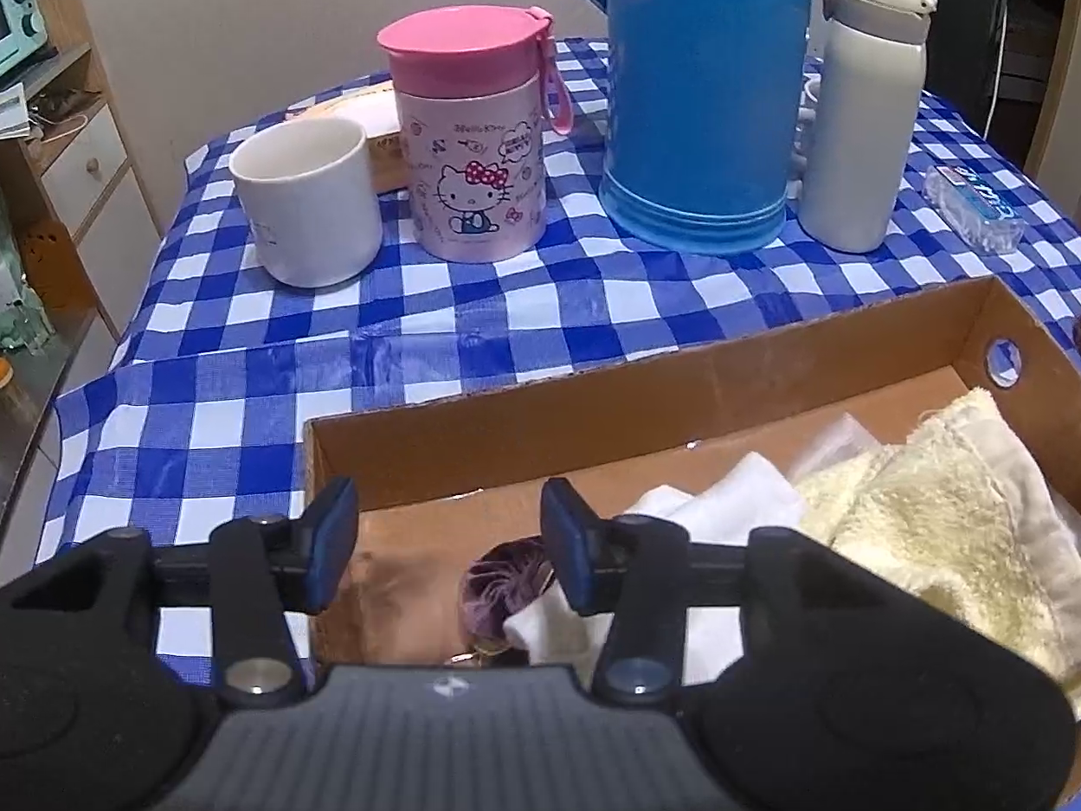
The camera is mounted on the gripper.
[request] To pick up the white mug at (305, 192), how wide is it across in inches? Roughly is fine.
[reply] 3in
[request] Which is more close to camera, the cardboard box at (450, 473) or the white mug at (305, 192)?
[reply] The cardboard box
[request] How far away does the pink cup sit from the point where this was shot in inches? Roughly is fine.
[reply] 12in
